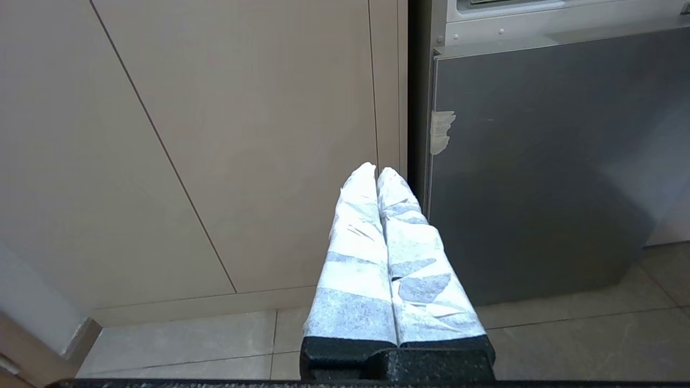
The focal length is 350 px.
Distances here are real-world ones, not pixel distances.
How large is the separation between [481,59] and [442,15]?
106 millimetres

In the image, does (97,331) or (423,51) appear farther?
(97,331)

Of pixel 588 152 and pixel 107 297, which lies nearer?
pixel 588 152

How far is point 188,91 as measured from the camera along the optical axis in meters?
0.67

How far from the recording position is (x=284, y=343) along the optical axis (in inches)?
42.01

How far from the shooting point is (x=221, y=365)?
3.388 ft

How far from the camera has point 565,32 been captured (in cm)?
62.2

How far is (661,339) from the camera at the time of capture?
96.5cm

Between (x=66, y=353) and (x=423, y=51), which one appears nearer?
(x=423, y=51)

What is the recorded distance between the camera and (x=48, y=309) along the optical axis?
99.4 centimetres

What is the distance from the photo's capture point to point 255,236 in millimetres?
936

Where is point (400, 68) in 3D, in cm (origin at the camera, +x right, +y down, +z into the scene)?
(10.6, -25.4, 67.6)

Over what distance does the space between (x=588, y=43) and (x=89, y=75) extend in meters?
0.87

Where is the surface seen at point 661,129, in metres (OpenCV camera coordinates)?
(0.638, -0.143, 0.705)

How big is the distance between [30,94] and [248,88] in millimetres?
400

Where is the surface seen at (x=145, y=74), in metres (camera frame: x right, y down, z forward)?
(-0.366, -0.230, 0.641)

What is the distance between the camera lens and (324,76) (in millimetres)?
673

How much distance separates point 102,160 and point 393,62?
2.110 feet

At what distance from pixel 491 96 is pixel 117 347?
1.27 m

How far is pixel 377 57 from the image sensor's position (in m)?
0.66

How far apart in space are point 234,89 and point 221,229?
1.267 ft
